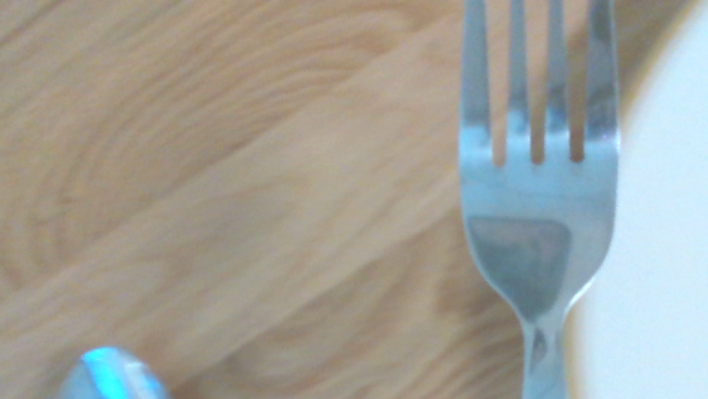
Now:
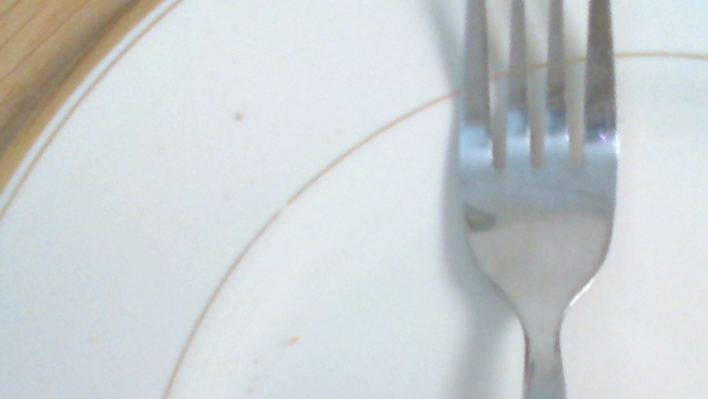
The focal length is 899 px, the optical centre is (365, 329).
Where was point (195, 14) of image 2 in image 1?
out of view
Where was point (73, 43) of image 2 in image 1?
out of view
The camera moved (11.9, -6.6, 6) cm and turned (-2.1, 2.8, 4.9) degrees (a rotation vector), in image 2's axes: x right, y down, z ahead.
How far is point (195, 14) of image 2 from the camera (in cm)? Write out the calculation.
Same point in image 1: out of view, so can't triangulate
Depth by eye ≈ 15.8 cm
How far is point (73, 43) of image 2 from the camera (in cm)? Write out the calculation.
Same point in image 1: out of view, so can't triangulate
Depth by eye ≈ 18.9 cm
